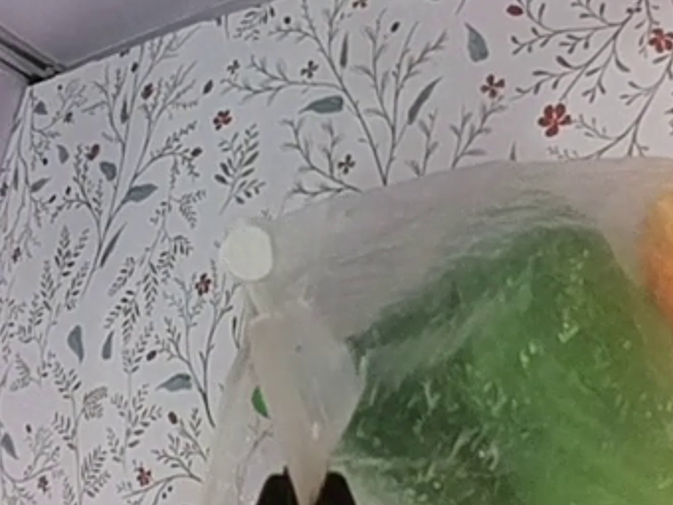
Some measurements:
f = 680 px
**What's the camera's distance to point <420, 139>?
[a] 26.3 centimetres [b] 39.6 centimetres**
[b]

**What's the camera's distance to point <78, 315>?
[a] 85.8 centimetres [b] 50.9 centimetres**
[b]

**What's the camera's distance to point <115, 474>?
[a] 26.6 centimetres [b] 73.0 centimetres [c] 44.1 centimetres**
[c]

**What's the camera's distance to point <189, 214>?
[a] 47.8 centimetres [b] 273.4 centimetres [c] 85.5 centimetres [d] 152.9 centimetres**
[a]

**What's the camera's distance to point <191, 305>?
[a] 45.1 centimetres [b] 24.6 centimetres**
[a]

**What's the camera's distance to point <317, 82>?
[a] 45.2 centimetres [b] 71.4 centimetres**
[a]

